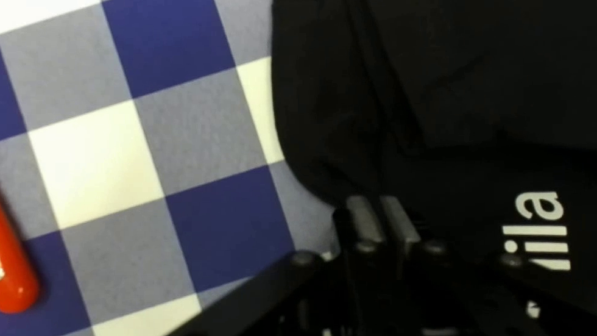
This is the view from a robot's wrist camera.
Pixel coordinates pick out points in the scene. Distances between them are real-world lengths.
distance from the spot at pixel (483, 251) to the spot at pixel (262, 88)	10.5 cm.
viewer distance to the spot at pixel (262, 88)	17.4 cm.
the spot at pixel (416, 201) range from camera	17.2 cm.
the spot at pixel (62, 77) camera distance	17.3 cm.
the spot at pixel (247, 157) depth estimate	17.3 cm.
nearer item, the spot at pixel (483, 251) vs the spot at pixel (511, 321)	The spot at pixel (511, 321).
